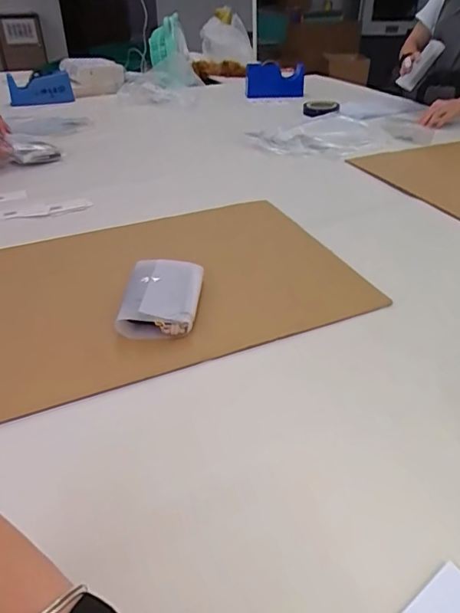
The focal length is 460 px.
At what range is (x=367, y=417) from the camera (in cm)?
47.0

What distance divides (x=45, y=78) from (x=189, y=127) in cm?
49.1

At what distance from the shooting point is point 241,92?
4.678 feet

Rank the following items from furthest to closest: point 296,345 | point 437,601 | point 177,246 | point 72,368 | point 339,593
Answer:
point 177,246 > point 72,368 > point 296,345 > point 339,593 > point 437,601

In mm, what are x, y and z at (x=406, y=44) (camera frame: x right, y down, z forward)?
(573, -849, 1489)

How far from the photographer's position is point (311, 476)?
433 millimetres

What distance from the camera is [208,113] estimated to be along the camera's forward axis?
4.548ft

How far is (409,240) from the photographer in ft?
2.552

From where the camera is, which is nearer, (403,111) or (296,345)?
(296,345)

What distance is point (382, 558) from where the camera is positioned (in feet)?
1.263

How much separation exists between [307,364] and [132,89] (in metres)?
1.343

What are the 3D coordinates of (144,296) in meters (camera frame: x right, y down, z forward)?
(-0.106, -0.013, 0.568)

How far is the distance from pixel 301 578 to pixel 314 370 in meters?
0.207

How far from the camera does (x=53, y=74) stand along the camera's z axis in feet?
4.732

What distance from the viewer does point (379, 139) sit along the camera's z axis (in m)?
1.226

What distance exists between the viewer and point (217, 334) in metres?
0.571

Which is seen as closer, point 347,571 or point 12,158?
point 347,571

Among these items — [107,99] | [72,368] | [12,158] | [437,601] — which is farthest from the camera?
[107,99]

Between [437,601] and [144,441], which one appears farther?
[144,441]

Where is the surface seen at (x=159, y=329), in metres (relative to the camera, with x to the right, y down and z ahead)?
(-0.086, 0.028, 0.558)

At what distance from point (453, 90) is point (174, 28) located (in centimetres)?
112.2

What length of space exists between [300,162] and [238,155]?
17.6 centimetres

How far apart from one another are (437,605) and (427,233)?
1.895 ft
